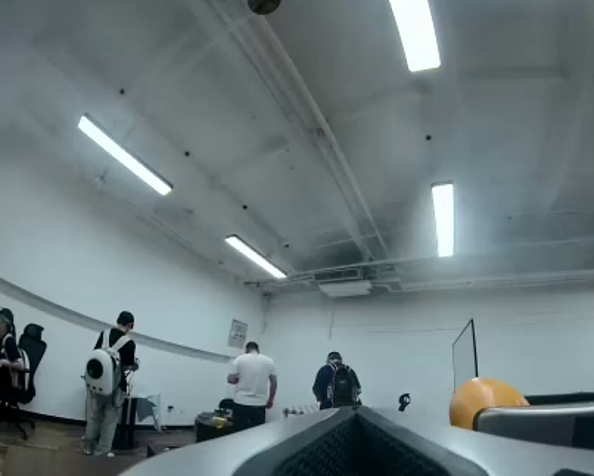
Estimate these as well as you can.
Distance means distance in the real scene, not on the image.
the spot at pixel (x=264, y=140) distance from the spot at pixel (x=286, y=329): 4.03 meters
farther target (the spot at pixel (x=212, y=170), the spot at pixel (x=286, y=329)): the spot at pixel (x=286, y=329)
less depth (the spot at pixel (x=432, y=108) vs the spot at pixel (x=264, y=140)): the spot at pixel (x=432, y=108)
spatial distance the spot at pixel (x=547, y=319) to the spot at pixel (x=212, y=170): 6.06 meters
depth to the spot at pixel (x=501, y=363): 2.33 meters
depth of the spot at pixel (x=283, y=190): 3.43 meters
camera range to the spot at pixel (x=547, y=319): 2.20 meters
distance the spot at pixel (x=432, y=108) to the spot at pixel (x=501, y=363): 4.06 meters
